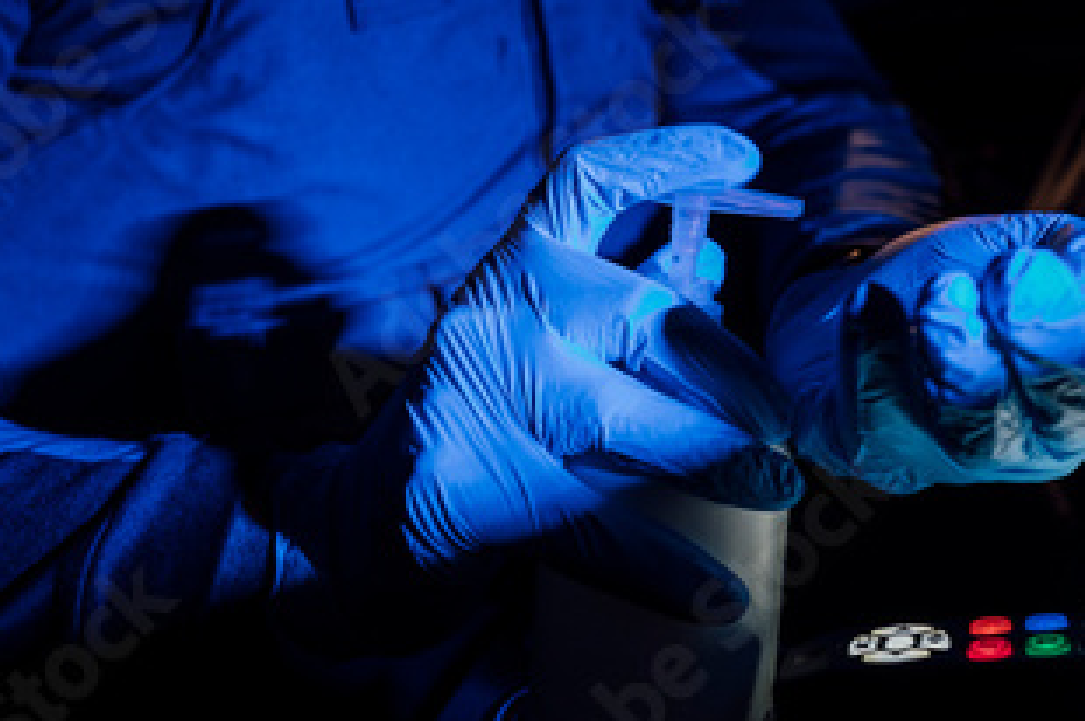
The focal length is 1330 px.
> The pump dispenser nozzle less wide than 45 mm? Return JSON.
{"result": true}
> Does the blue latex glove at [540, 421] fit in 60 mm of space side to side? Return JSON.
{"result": false}
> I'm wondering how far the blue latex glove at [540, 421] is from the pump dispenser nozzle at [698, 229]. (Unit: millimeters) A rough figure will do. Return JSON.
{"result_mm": 73}
